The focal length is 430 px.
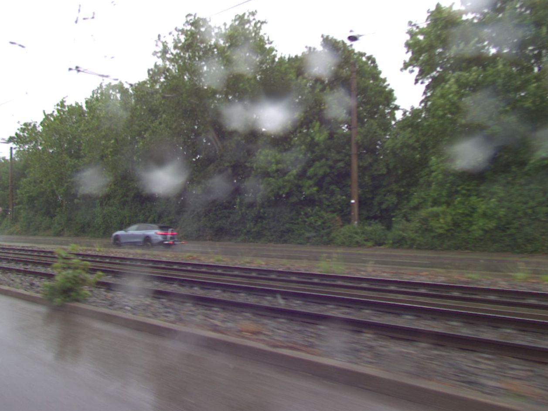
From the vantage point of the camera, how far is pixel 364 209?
99.5 feet

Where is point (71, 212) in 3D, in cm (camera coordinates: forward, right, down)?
(4645, -2246, 80)

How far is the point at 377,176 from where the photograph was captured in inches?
1143

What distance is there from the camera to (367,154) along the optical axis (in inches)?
1234

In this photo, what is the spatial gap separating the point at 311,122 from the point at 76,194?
2732cm

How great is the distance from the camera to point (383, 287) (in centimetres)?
1033

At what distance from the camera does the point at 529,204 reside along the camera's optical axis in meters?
22.7

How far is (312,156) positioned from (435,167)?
7.70 m

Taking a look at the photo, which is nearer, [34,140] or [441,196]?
[441,196]

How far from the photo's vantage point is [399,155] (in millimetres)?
27516

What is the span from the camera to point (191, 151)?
3623cm

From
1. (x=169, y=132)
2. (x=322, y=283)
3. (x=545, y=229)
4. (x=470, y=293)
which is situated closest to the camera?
(x=470, y=293)

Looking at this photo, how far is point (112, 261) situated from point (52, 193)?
38.6 m

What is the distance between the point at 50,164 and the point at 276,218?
1150 inches

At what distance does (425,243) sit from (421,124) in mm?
8819

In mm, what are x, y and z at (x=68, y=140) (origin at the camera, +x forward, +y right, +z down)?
(46460, -22773, -6949)

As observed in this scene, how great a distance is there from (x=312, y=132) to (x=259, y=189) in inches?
225

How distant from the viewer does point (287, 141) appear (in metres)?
31.4

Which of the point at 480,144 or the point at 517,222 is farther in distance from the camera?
the point at 480,144

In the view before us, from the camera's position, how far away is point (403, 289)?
1009cm

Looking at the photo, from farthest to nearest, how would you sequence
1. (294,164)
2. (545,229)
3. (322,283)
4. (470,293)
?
(294,164), (545,229), (322,283), (470,293)

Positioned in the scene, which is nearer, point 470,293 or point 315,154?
point 470,293

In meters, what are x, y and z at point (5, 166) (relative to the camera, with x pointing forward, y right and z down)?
(57.56, -37.32, -5.28)
